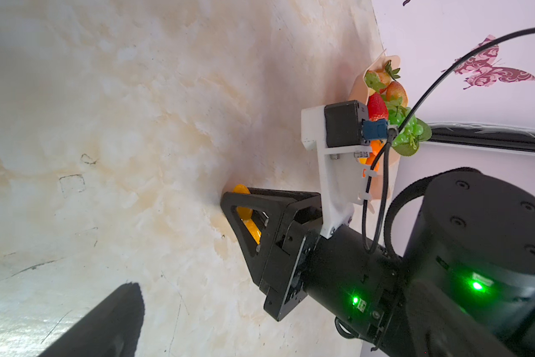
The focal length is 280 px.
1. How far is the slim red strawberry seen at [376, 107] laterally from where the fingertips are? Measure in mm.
I need to move sideways to line up with the slim red strawberry seen at [376, 107], and the move is 167 mm right.
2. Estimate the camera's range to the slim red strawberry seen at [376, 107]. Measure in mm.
From the viewpoint of this photo, the slim red strawberry seen at [376, 107] is 446 mm away.
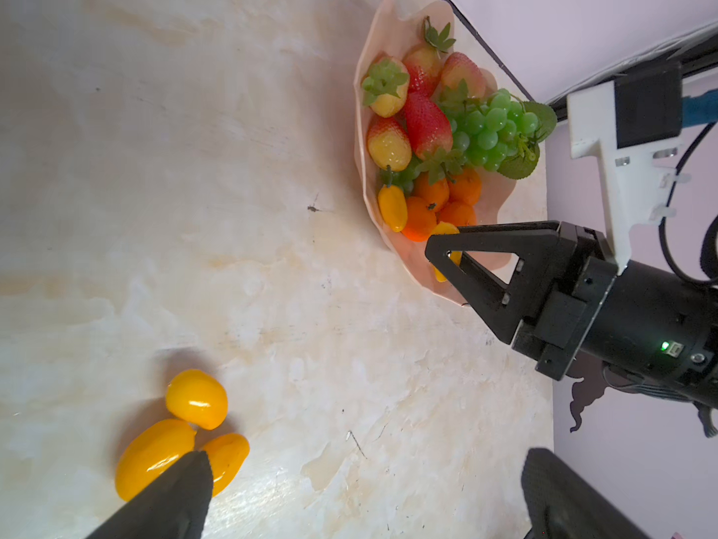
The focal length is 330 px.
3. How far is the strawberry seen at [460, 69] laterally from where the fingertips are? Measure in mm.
I need to move sideways to line up with the strawberry seen at [460, 69], and the move is 84 mm right.
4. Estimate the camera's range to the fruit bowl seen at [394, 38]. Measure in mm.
From the viewpoint of this photo, the fruit bowl is 273 mm away.
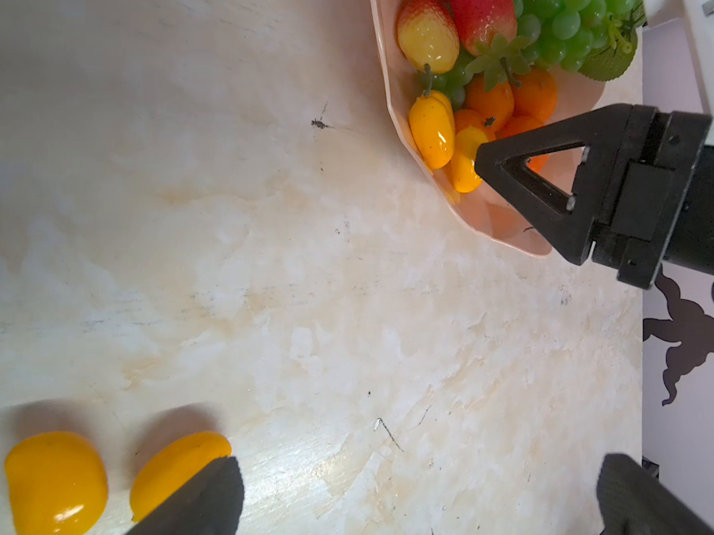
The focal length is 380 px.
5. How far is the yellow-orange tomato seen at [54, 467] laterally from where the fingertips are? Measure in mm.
I need to move sideways to line up with the yellow-orange tomato seen at [54, 467], and the move is 126 mm left.
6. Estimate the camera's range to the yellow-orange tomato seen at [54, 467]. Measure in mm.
From the viewpoint of this photo, the yellow-orange tomato seen at [54, 467] is 132 mm away.
